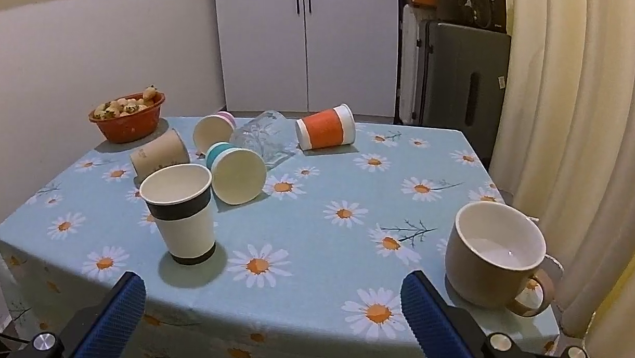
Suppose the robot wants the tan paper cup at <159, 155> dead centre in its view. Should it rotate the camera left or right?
left
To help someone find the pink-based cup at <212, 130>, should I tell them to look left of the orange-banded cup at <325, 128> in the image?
yes
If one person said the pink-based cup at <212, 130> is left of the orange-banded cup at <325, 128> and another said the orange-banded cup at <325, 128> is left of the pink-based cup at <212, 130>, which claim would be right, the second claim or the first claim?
the first claim
